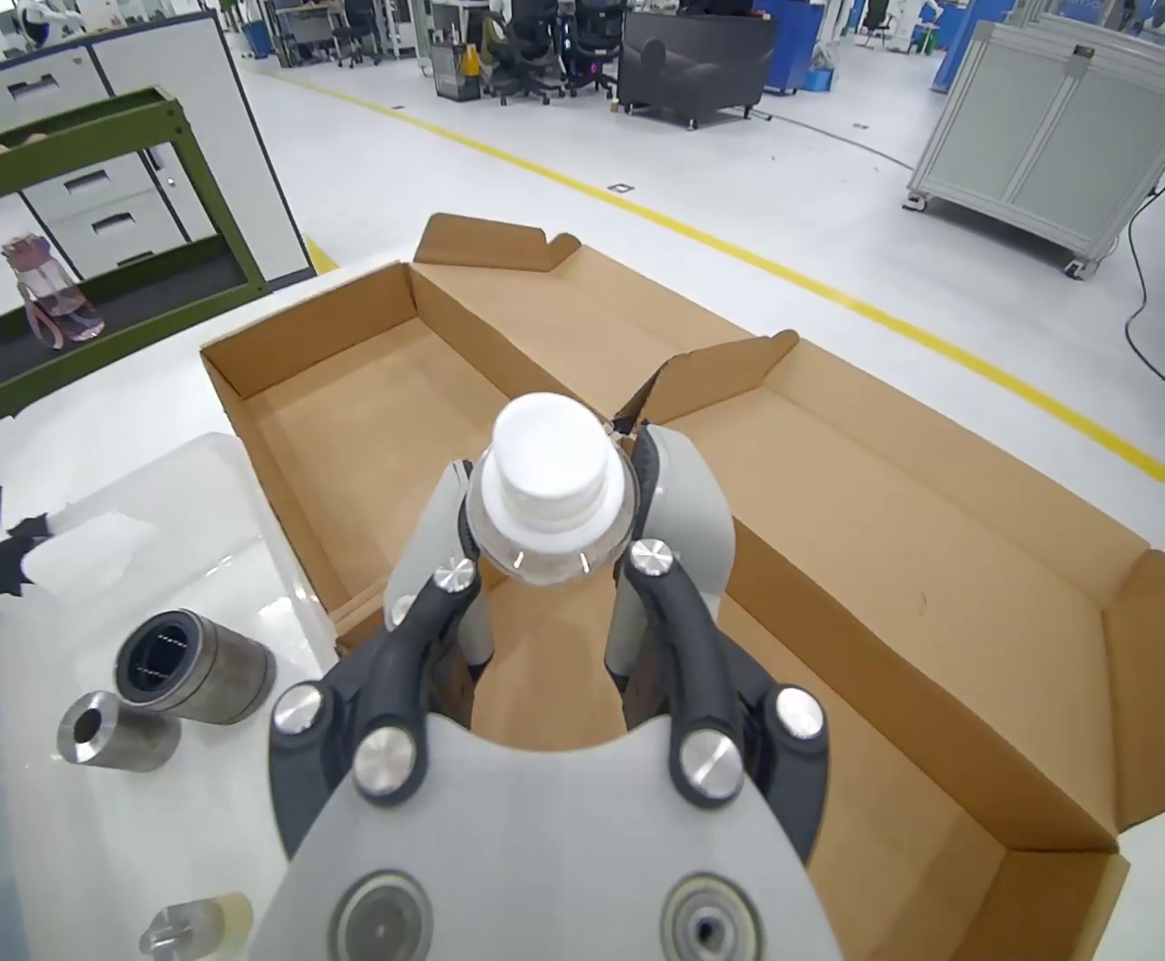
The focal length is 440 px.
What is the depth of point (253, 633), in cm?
29.6
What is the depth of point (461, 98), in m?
3.828
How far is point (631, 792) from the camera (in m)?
0.056
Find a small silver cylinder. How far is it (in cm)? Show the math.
Location: (184, 665)
Endpoints: (176, 715), (214, 622)
Apparent size = sqrt((214 - 176)^2 + (715 - 622)^2) = 100 px
True size ≈ 5.2 cm
Depth = focal length * true size / apparent size = 440 * 5.2 / 100 = 22.9 cm
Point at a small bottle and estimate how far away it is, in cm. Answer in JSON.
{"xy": [552, 501], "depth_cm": 8.6}
